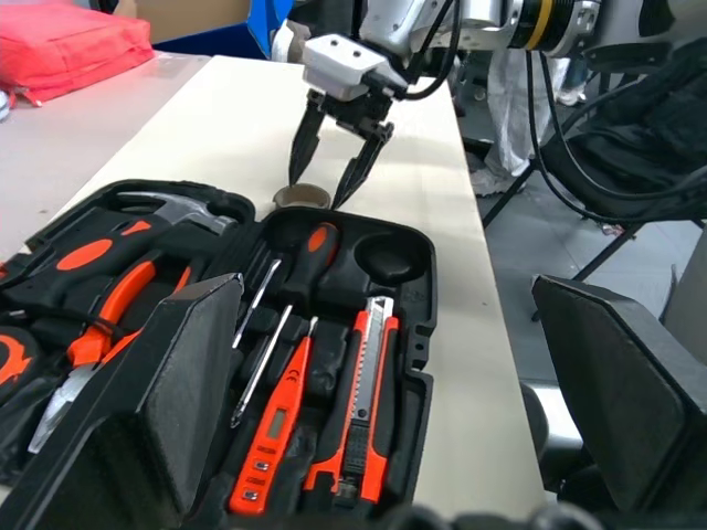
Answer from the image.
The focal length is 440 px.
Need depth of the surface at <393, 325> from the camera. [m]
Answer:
0.286m, roughly.
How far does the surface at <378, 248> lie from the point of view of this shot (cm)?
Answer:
The camera is 34.5cm from the surface at <378, 248>.
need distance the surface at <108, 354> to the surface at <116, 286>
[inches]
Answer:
Looks like 2.1in.
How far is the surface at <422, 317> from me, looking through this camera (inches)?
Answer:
Looks like 11.5in.
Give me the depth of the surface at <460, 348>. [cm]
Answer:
The surface at <460, 348> sits about 28.4cm away.
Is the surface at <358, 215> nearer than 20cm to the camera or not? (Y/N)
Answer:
N.
